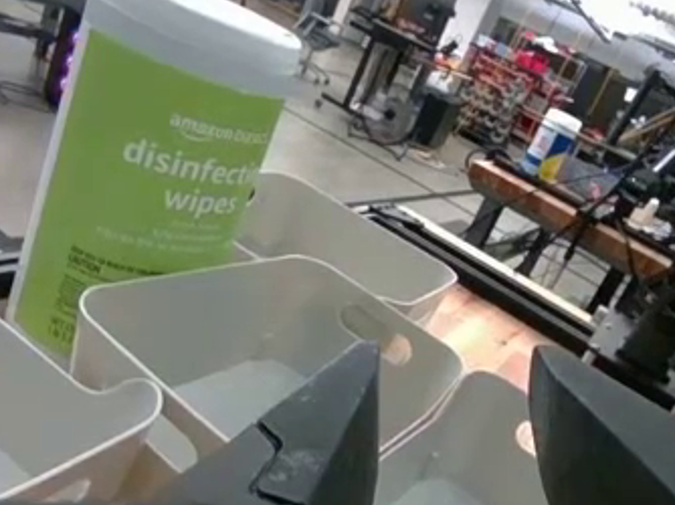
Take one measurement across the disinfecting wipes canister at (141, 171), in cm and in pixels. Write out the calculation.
Physical span ≈ 9.8 cm
Edge pixels: (51, 145), (245, 202)
Apparent span = √((245 - 51)² + (202 - 145)²) = 202 px
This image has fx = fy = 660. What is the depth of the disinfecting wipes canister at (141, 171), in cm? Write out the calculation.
Depth = focal length × physical span / apparent span = 660 × 9.8 / 202 = 32.0 cm
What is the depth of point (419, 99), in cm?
498.1
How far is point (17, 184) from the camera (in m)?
2.41
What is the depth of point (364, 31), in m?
4.96
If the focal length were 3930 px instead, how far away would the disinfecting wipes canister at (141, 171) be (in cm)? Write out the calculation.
Depth = focal length × physical span / apparent span = 3930 × 9.8 / 202 = 190.7 cm
